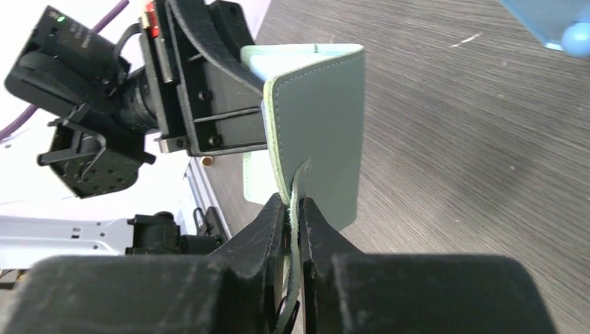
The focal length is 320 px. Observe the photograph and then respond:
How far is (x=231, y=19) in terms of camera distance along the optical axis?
21.6cm

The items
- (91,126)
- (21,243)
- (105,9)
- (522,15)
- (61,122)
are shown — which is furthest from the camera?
(105,9)

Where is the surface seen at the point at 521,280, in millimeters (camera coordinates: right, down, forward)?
(23, 12, 33)

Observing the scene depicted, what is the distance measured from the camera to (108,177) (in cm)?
29.6

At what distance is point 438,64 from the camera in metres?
0.28

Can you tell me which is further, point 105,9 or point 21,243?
point 105,9

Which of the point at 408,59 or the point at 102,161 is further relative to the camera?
the point at 408,59

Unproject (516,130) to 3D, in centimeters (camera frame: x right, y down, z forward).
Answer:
(15.2, -2.5, 21.8)

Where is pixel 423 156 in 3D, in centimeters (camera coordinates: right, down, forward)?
(10.9, -0.9, 27.2)

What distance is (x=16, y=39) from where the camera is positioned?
52.9cm

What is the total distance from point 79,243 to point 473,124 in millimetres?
462

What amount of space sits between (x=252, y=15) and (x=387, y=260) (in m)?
0.68

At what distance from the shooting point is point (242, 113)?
0.633 feet

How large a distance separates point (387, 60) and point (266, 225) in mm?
277

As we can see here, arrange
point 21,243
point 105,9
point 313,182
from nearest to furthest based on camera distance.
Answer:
point 313,182 → point 21,243 → point 105,9

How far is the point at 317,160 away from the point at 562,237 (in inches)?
6.28

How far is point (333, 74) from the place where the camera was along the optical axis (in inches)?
5.65

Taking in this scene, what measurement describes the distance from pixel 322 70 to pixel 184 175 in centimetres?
71.8

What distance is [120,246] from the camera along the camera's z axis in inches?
17.02

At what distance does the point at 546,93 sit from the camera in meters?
0.21

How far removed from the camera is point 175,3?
0.19 metres

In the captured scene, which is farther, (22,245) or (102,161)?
(22,245)

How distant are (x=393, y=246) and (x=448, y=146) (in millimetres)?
96
